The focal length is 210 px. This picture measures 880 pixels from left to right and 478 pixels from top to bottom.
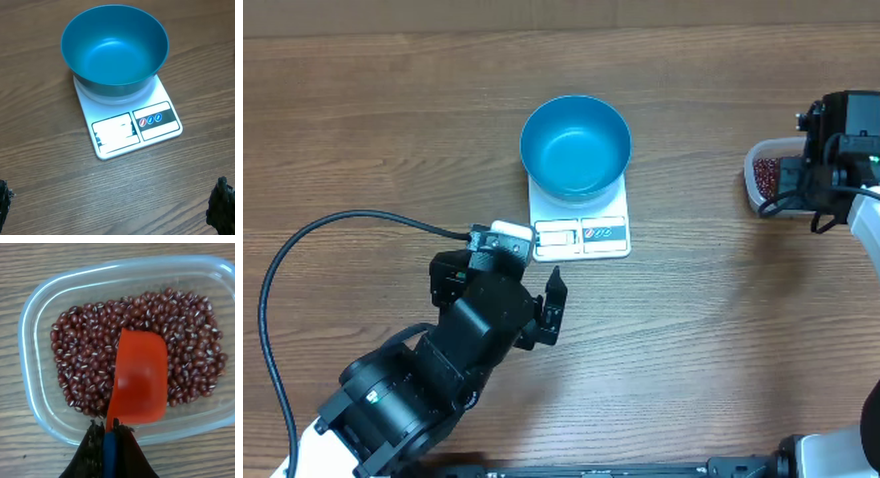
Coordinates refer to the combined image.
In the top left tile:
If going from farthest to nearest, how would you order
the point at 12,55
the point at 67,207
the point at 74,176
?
the point at 12,55 > the point at 74,176 > the point at 67,207

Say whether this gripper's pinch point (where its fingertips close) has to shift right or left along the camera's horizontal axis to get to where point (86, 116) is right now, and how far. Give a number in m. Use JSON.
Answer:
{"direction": "left", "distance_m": 0.048}

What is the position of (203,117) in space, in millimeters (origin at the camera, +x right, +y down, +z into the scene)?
(156, -1, 388)

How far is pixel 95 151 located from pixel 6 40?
0.333 m

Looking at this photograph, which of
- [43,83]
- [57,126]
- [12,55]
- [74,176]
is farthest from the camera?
[12,55]

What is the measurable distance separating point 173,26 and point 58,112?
13.02 inches

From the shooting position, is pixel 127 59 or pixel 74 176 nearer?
pixel 74 176

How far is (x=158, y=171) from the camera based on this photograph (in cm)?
34.2

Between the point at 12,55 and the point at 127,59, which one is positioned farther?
the point at 12,55

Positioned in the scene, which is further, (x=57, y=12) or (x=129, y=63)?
(x=57, y=12)

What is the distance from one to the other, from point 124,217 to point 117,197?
0.029 metres

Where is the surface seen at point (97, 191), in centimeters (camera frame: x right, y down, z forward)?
(-3.1, 11.3, 32.5)

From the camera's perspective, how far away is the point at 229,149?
0.363 m

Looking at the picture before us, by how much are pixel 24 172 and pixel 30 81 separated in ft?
0.589

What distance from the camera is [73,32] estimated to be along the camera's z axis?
1.145 ft

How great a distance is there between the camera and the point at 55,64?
434mm

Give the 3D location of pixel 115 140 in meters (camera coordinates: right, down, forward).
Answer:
(-0.003, 0.038, 0.345)

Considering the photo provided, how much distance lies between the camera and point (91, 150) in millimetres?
354

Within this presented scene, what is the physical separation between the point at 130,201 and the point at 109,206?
3.3 cm

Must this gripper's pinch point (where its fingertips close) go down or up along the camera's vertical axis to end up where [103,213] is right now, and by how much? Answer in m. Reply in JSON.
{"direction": "down", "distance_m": 0.107}

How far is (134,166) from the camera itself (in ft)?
1.130

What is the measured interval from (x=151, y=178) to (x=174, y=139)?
0.079 meters

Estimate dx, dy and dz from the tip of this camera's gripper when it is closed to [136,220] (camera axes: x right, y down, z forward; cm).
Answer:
(3.0, 11.7, 21.4)

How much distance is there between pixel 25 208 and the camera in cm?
31.0

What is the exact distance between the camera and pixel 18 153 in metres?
0.347

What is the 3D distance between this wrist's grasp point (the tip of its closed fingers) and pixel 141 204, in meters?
0.247

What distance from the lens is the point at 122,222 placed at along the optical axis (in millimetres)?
307
